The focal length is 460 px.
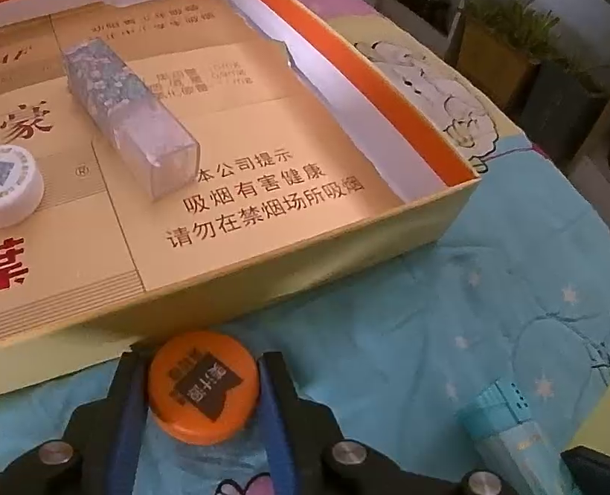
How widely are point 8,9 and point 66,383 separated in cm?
22.7

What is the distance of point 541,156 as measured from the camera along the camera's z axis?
0.768 feet

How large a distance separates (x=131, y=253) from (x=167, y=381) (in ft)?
0.16

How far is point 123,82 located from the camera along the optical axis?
15.7 cm

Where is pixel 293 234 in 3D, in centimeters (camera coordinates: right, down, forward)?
(-0.4, -0.4, 15.9)

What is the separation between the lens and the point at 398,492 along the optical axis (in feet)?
0.24

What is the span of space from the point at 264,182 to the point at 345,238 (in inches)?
2.15

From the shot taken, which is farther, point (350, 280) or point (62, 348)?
point (350, 280)

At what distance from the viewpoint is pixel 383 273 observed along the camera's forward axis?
0.524ft

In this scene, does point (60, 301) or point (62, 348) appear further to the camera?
point (60, 301)

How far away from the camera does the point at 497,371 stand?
0.484ft

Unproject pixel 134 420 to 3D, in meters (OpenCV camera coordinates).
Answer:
(-0.038, 0.040, 0.095)

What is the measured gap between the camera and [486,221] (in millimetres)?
189

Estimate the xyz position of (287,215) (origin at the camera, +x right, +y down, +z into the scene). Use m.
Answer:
(-0.006, -0.011, 0.163)

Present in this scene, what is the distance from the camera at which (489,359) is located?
0.15m

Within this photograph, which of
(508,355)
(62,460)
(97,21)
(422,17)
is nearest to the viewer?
(62,460)

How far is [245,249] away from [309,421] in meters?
0.07

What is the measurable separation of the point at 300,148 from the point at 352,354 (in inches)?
3.47

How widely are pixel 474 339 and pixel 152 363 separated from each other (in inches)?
4.27

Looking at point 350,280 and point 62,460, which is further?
point 350,280

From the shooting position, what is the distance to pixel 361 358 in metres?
0.14

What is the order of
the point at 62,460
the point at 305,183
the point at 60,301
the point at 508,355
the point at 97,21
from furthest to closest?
the point at 97,21
the point at 305,183
the point at 508,355
the point at 60,301
the point at 62,460

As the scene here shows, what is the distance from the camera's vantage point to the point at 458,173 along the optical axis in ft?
0.51
